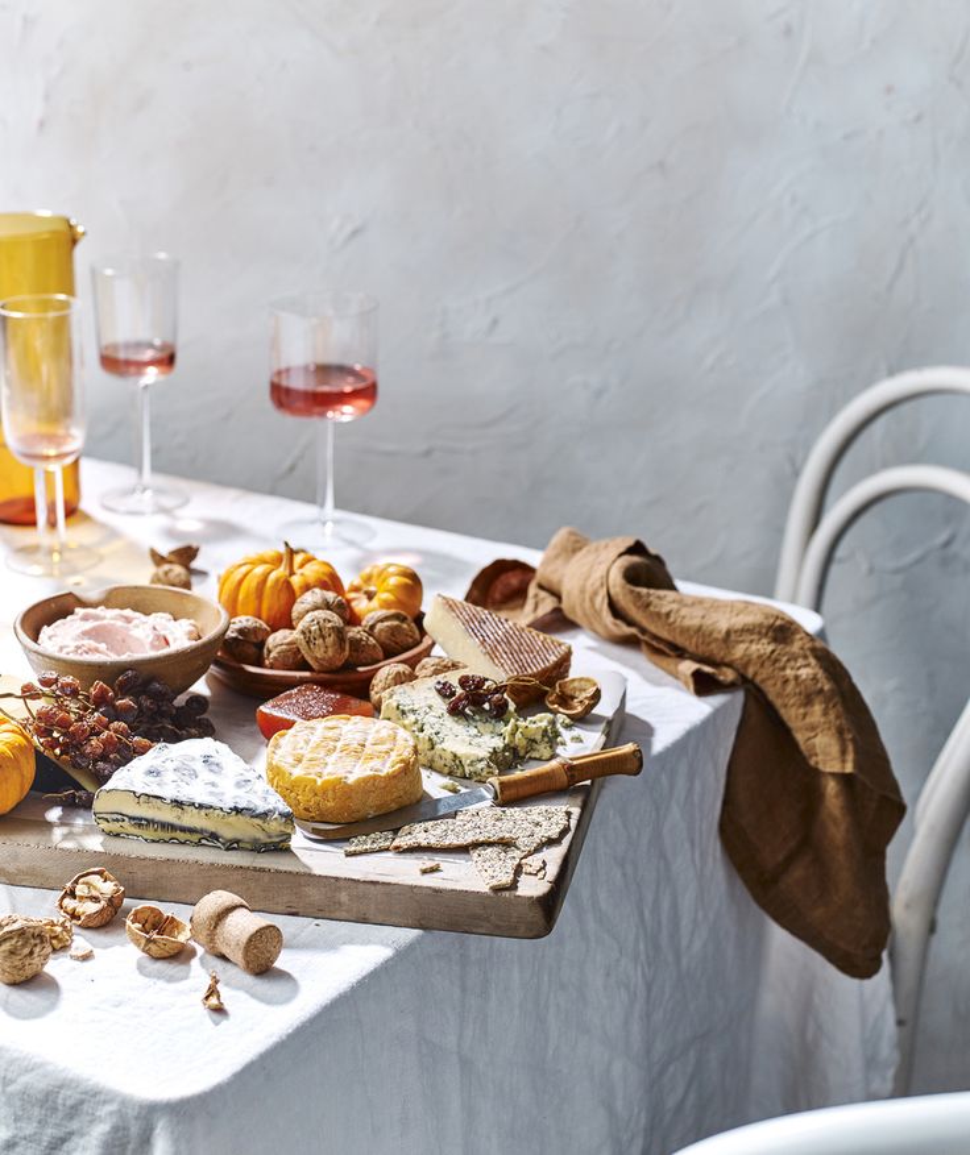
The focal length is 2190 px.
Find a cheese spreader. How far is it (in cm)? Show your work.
Location: (494, 792)
Edges: (307, 836), (642, 755)
Size in pixels = √((642 - 307)² + (836 - 755)²) = 345 px
Real size ≈ 21.2 cm
Depth = focal length × real size / size in pixels = 2190 × 21.2 / 345 = 134.6 cm
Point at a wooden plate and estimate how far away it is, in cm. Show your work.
Location: (301, 678)
Edges: (211, 676), (430, 652)
Size in pixels = √((430 - 211)² + (676 - 652)²) = 220 px
Real size ≈ 15.0 cm
Depth = focal length × real size / size in pixels = 2190 × 15.0 / 220 = 149.3 cm
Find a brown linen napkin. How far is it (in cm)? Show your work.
Location: (778, 751)
Edges: (572, 530), (888, 933)
Size in pixels = √((888 - 572)² + (933 - 530)²) = 512 px
Real size ≈ 37.4 cm
Depth = focal length × real size / size in pixels = 2190 × 37.4 / 512 = 160.0 cm
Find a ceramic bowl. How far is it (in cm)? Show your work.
Location: (127, 599)
Edges: (16, 634), (227, 628)
Size in pixels = √((227 - 16)² + (634 - 628)²) = 211 px
Real size ≈ 13.7 cm
Depth = focal length × real size / size in pixels = 2190 × 13.7 / 211 = 142.2 cm
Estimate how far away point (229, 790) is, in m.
1.28
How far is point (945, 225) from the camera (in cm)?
200.6
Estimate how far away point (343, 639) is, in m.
1.49
